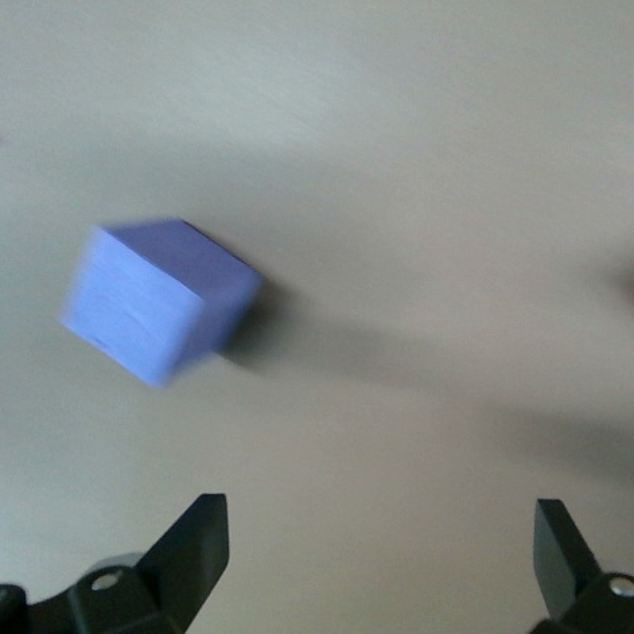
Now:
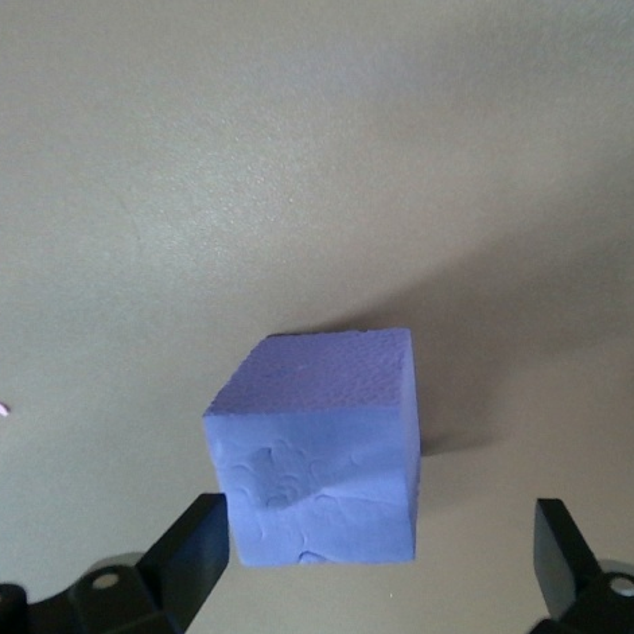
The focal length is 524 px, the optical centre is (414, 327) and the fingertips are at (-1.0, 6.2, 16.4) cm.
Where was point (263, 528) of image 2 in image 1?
[83, 305]
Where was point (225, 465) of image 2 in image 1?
[90, 260]
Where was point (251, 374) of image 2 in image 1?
[148, 230]
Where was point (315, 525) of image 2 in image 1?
[112, 326]
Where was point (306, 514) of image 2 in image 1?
[112, 317]
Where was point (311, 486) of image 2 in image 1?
[126, 305]
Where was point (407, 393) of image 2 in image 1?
[221, 302]
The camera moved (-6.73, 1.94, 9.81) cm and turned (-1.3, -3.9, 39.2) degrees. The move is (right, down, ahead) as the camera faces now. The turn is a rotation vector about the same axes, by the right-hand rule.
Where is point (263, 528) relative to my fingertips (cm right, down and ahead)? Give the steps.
Same point in image 1: (83, 305)
Lens distortion: small
Corrected for the turn = (83, 305) rotated by (1.3, 3.9, -39.2) degrees = (183, 489)
Shift in x = 183 - 263 = -80 px
Pixels from centre = 183 - 414 = -231 px
Depth = (focal length * move right - pixels from centre * move ahead) / shift = (524 * (-6.73) - (-231) * 9.81) / (-80) = (-3526.52 - (-2266.11)) / (-80) = -1260.41 / (-80) = 15.8 cm
Right of the camera = (x - centre x) * depth / focal length = (263 - 414) * 15.8 / 524 = -4.6 cm
Down from the camera = (y - centre y) * depth / focal length = (528 - 327) * 15.8 / 524 = 6.1 cm
Offset = (right, down, depth) - fingertips = (-4.6, 6.1, 15.8) - (-1.0, 6.2, 16.4) = (-3.6, -0.1, -0.6) cm
Between the fingers? maybe
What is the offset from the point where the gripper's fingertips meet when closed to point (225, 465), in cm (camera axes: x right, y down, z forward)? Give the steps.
Same point in image 1: (90, 260)
Lens distortion: small
Corrected for the turn = (90, 260) rotated by (1.3, 3.9, -39.2) degrees = (161, 452)
Shift in x = 161 - 225 = -64 px
Pixels from centre = 161 - 414 = -253 px
Depth = (focal length * move right - pixels from centre * move ahead) / shift = (524 * (-6.73) - (-253) * 9.81) / (-64) = (-3526.52 - (-2481.93)) / (-64) = -1044.59 / (-64) = 16.3 cm
Right of the camera = (x - centre x) * depth / focal length = (225 - 414) * 16.3 / 524 = -5.9 cm
Down from the camera = (y - centre y) * depth / focal length = (465 - 327) * 16.3 / 524 = 4.3 cm
Offset = (right, down, depth) - fingertips = (-5.9, 4.3, 16.3) - (-1.0, 6.2, 16.4) = (-4.9, -1.9, -0.1) cm
Between the fingers? no
